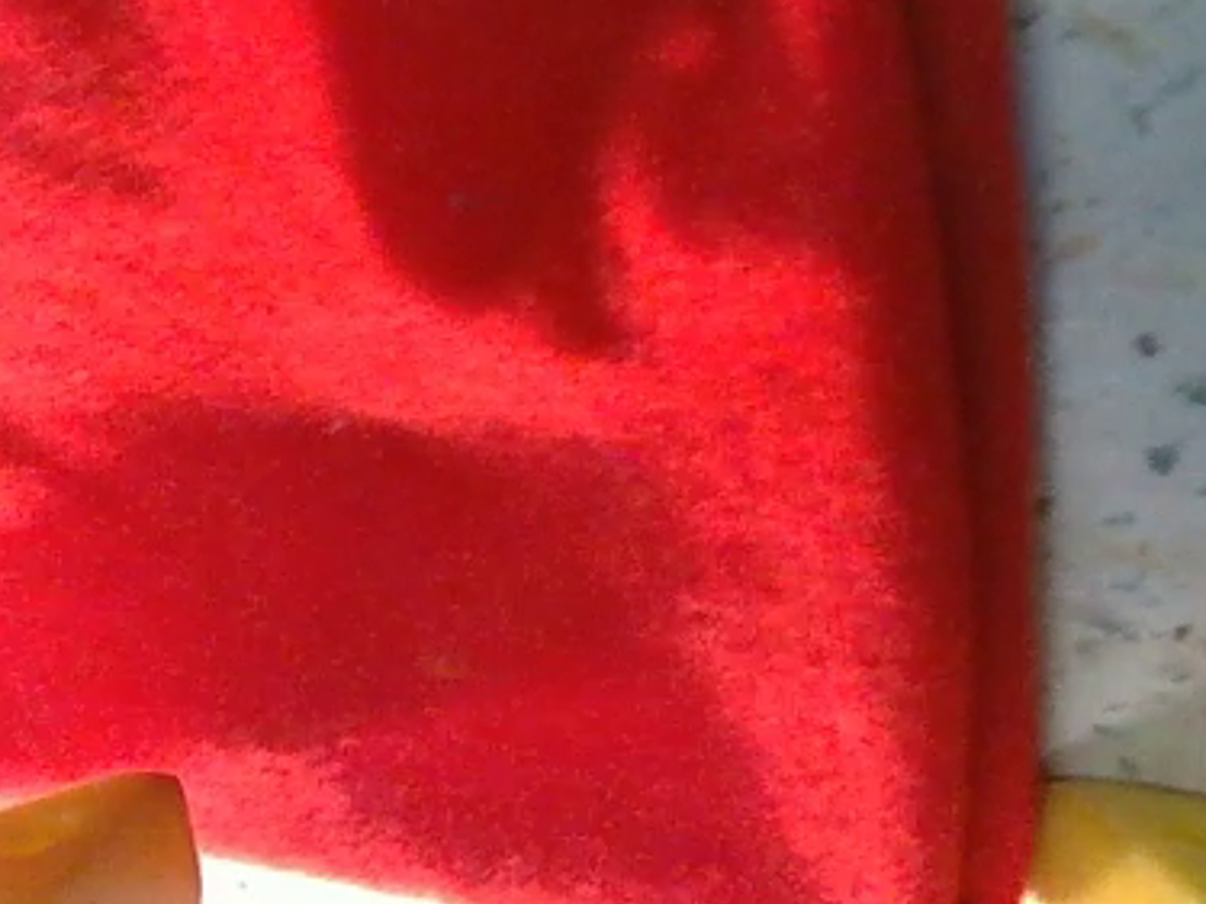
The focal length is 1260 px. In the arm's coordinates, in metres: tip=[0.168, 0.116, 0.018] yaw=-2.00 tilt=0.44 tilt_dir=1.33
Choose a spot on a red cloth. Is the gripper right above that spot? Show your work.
Red cloth: at (291, 226)
Going straight down, the gripper lands at: (648, 771)
Gap right in the image ≈ -0.026 m
Gap up in the image ≈ 0.043 m
Image right, in the arm's axes = (cos(yaw), sin(yaw)) = (cos(-2.00), sin(-2.00)) = (-0.416, -0.909)
Image up, in the arm's axes = (-sin(yaw), cos(yaw)) = (0.909, -0.416)
Move = gap right × image right + gap up × image up = -0.026 × (-0.416, -0.909) + 0.043 × (0.909, -0.416) = (0.050, 0.006) m
Target = tip + move = (0.168, 0.116) + (0.050, 0.006) = (0.218, 0.122) m
Length of the move = √(0.050² + 0.006²) = 0.050 m
Lined up (within 0.02 m)? 0.050 ≥ 0.02, so no
